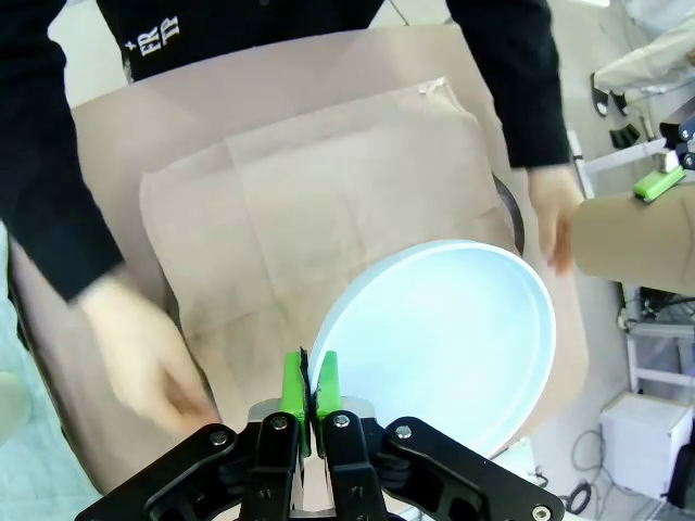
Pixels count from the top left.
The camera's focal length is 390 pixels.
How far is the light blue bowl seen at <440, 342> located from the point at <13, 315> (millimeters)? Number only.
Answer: 409
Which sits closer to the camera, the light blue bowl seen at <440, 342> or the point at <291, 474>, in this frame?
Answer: point at <291, 474>
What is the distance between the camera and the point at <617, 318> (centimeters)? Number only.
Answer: 171.8
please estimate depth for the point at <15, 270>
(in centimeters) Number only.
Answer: 33.2
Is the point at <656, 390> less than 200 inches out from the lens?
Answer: yes
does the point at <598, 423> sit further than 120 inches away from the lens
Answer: no
